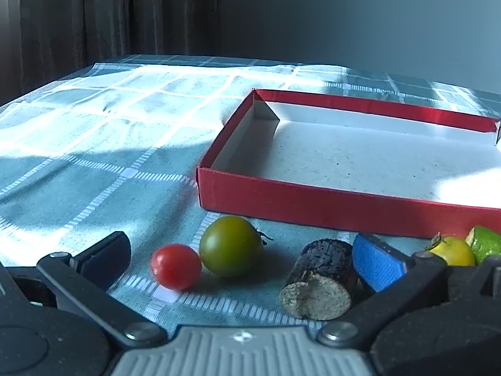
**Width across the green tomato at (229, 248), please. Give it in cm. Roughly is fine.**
3

